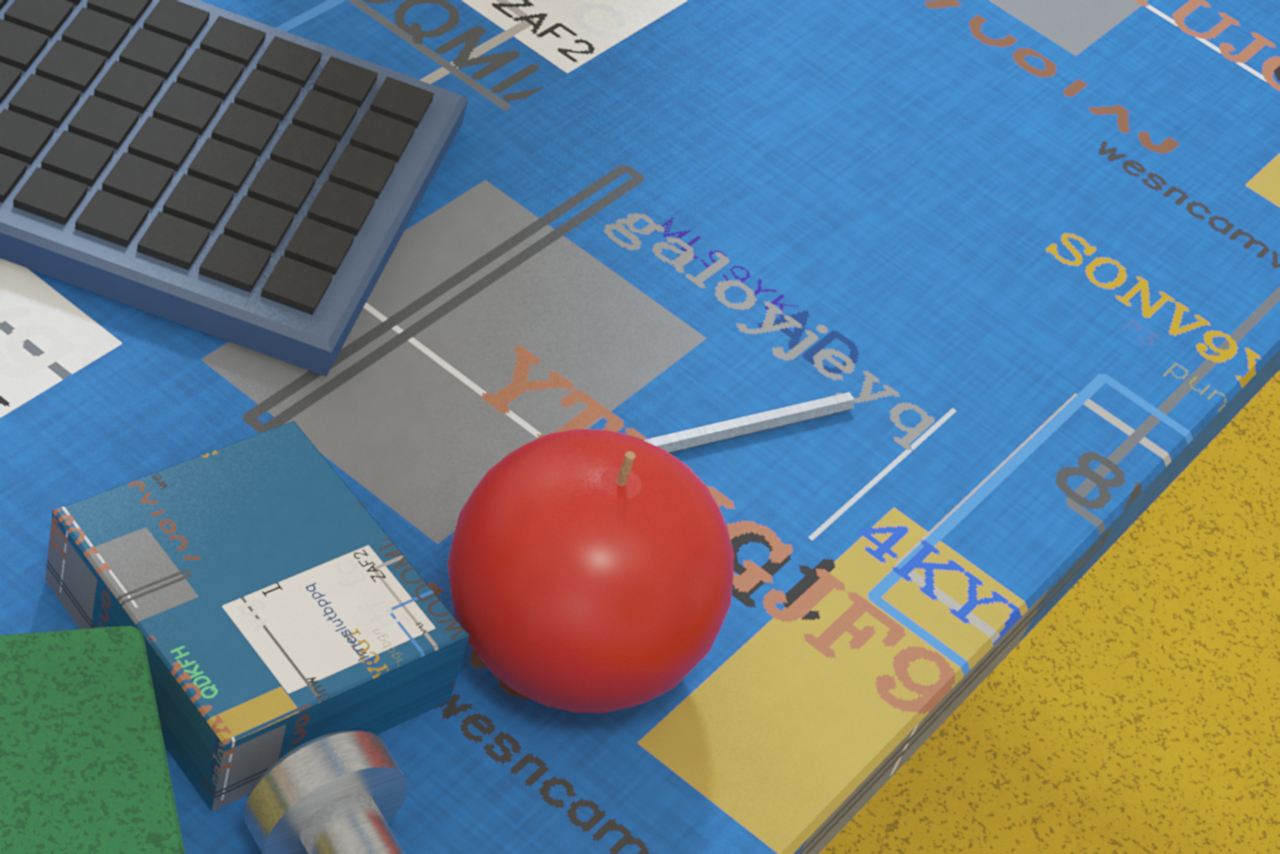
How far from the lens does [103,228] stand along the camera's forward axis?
72.0cm

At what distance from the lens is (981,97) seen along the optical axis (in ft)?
2.937

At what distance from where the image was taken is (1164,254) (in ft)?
2.811

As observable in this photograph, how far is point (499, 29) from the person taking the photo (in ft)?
2.809

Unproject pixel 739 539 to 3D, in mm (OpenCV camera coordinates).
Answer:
(28, 32, 718)

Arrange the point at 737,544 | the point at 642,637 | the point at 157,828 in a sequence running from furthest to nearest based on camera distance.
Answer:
the point at 737,544, the point at 642,637, the point at 157,828

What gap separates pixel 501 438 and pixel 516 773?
11.8 centimetres

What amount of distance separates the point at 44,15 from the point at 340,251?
130 millimetres

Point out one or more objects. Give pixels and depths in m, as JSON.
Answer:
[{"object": "box", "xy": [256, 605], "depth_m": 0.623}]

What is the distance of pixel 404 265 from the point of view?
76.4cm

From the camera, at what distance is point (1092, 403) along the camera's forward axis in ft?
2.607

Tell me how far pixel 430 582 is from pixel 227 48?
20.8 centimetres

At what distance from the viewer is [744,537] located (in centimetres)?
71.9

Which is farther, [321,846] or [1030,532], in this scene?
[1030,532]

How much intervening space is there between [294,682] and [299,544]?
0.044 meters

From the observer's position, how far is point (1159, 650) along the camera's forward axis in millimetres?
1911

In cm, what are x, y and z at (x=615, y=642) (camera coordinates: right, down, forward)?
(-0.6, 5.3, 61.8)

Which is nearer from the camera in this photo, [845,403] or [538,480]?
[538,480]
